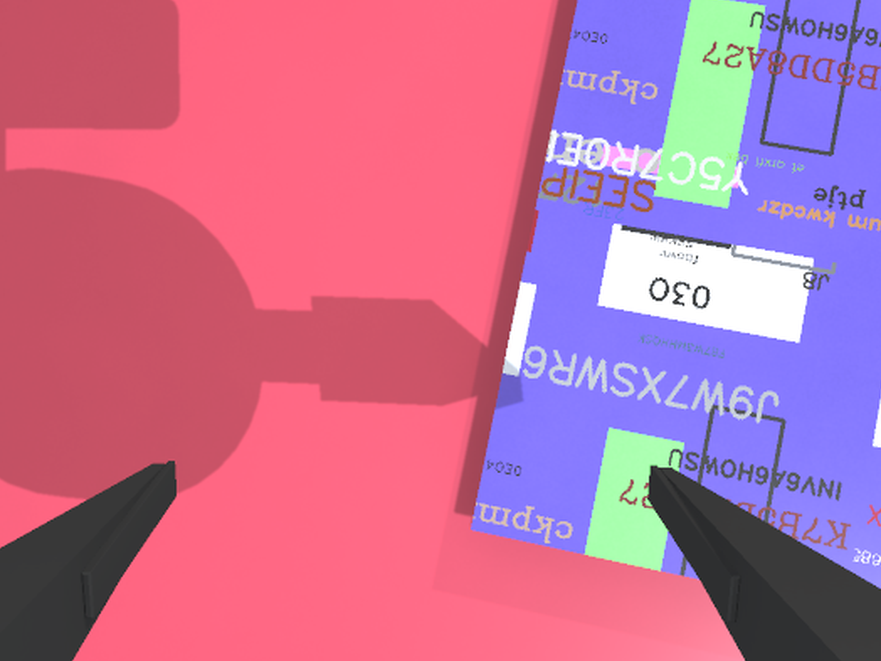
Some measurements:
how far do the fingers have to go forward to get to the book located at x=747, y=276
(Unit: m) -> 0.060 metres
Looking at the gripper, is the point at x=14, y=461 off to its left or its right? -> Left
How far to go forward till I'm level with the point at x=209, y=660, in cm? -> 5.1 centimetres
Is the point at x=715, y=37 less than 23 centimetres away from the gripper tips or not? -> Yes
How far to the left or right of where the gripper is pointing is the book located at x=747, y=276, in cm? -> Right: 7.4 centimetres
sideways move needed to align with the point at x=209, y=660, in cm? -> Left: 4.8 centimetres
